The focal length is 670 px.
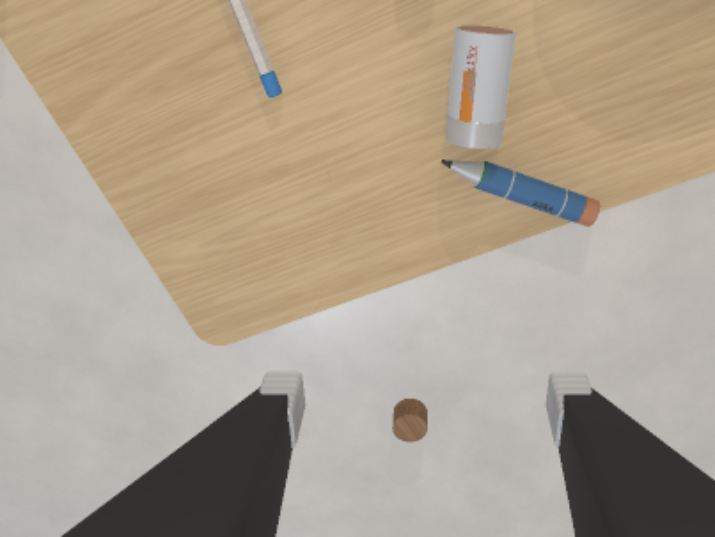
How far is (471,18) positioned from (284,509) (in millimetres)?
406

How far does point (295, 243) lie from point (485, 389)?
0.176 m

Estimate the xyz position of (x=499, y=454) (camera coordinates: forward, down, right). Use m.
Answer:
(0.518, 0.148, 0.112)

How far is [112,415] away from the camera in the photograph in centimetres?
53.0

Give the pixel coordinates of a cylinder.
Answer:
(410,420)

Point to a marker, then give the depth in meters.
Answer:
[527, 190], 0.403 meters

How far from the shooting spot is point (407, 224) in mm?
439

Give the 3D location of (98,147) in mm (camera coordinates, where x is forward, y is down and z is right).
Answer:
(435, -73, -157)

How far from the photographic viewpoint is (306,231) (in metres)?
0.447

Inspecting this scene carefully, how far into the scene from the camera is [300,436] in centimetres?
52.5

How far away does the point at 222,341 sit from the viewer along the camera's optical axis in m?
0.491

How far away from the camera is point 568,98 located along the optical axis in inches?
15.52

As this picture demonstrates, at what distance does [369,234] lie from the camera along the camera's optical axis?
44.4 cm

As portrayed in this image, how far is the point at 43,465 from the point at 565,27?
504 millimetres

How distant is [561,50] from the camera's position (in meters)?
0.383

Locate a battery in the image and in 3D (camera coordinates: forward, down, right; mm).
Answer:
[479, 85], at (364, -98, 67)

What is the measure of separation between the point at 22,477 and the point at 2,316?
6.07 inches
